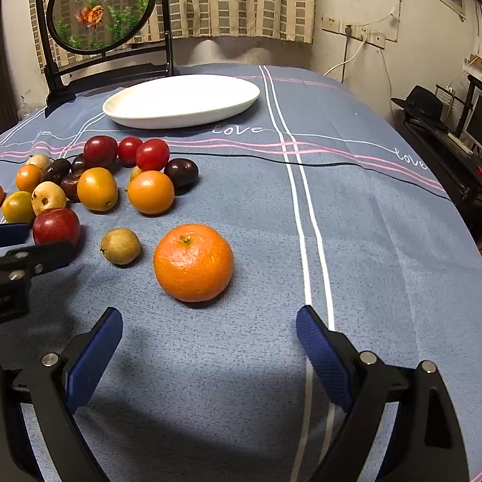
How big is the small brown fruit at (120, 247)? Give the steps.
Physical size ~ 2.6 cm
Endpoints: (110, 230), (131, 263)
Apparent size = sqrt((131 - 110)**2 + (263 - 230)**2) = 39 px
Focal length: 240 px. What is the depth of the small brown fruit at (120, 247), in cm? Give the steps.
Depth = focal length * physical size / apparent size = 240 * 2.6 / 39 = 16.0 cm
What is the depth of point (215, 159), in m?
0.236
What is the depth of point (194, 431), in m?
0.094
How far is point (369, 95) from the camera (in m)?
0.864
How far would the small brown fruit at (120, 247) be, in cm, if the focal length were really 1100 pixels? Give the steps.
Depth = focal length * physical size / apparent size = 1100 * 2.6 / 39 = 73.3 cm
